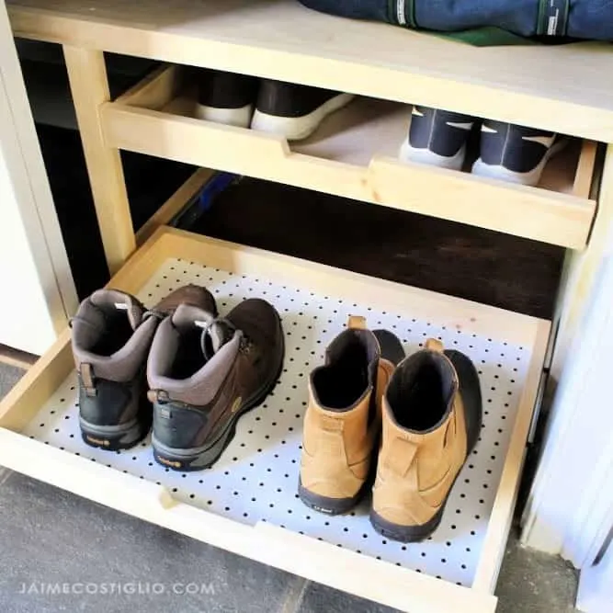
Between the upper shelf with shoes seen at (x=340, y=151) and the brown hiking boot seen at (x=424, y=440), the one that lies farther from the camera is the upper shelf with shoes.
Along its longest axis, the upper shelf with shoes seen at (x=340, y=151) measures 71 cm.
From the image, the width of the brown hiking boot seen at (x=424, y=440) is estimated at 11 cm.
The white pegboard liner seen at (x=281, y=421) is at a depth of 165 cm.
